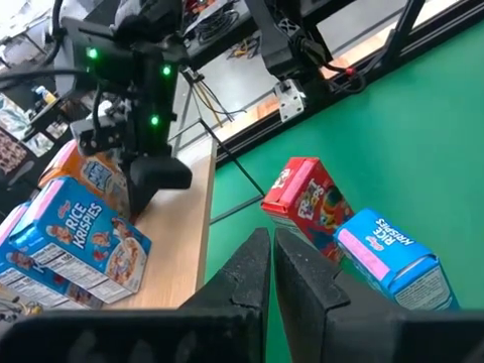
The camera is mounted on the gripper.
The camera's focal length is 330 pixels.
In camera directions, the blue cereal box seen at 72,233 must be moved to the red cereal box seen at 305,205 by 0.225m to the right, 0.024m up and 0.043m forward.
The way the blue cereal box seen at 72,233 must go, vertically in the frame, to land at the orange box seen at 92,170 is up.
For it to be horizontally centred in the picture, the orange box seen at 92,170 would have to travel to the right.
